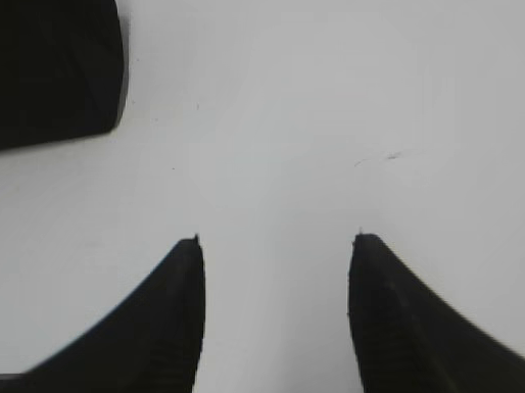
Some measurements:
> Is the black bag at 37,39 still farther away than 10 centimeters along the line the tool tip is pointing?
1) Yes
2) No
1)
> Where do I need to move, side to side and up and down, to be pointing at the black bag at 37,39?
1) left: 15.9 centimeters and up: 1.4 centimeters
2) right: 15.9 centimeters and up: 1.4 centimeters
1)
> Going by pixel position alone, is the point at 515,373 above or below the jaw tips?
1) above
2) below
2)
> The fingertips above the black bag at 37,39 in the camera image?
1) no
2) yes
1)
